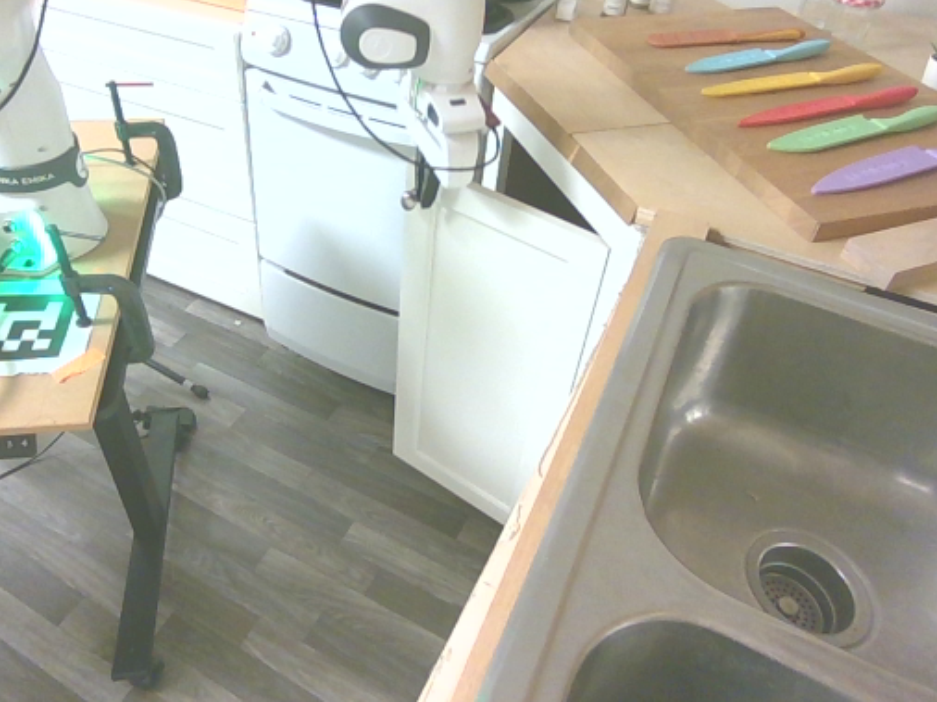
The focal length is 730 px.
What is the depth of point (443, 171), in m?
0.968
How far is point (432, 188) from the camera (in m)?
1.075
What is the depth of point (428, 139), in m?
1.002
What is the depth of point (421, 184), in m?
1.075
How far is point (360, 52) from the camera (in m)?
0.886
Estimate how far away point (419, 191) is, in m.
1.088
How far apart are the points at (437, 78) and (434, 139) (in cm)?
8.9
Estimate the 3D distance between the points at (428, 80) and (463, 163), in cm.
11.5
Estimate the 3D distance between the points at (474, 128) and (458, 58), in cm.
9.1
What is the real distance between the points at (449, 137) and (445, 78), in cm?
7.5
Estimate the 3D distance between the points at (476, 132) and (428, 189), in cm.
15.9
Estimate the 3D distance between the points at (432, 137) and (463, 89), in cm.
8.1
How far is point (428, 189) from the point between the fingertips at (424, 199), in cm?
3.0
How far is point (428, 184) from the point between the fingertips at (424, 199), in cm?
4.2
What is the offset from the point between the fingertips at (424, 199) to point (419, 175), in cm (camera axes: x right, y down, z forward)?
-0.9, -3.3, -2.6
